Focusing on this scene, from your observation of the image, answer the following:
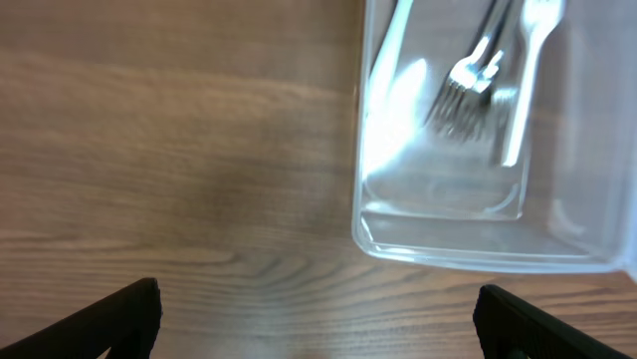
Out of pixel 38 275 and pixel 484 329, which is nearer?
pixel 484 329

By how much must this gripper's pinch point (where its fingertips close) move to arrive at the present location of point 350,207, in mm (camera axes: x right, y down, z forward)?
(29, -8, 207)

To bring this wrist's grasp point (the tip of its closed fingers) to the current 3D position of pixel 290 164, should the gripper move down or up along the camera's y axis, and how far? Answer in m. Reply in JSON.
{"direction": "up", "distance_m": 0.049}

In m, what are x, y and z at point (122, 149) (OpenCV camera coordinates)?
(-0.181, -0.029, 0.294)

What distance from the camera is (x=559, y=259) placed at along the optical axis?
21.7cm

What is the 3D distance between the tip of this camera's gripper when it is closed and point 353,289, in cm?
22.6

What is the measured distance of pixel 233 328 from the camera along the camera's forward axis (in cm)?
30.8

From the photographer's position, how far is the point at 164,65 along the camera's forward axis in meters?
0.289

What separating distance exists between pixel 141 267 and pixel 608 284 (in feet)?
1.472

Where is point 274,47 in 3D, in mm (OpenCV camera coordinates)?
(-41, -120, 290)

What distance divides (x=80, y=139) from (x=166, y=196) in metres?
0.094

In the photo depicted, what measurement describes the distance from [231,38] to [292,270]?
219 millimetres

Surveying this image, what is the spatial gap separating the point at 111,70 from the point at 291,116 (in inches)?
6.56

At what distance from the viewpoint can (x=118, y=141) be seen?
0.962ft

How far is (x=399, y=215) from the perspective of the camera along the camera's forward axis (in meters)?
0.303

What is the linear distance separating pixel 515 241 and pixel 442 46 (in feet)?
0.635

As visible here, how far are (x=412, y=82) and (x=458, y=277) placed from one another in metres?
0.189

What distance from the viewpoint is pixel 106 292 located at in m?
0.304

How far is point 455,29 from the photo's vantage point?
29.0 cm

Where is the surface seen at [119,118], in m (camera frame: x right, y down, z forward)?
(-0.182, -0.057, 0.292)

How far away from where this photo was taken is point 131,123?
292 millimetres

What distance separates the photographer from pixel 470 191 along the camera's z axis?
0.990 feet

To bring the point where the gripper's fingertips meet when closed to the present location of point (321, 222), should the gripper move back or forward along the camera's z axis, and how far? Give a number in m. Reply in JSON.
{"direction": "forward", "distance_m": 0.207}

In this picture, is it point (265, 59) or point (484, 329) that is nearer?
point (484, 329)
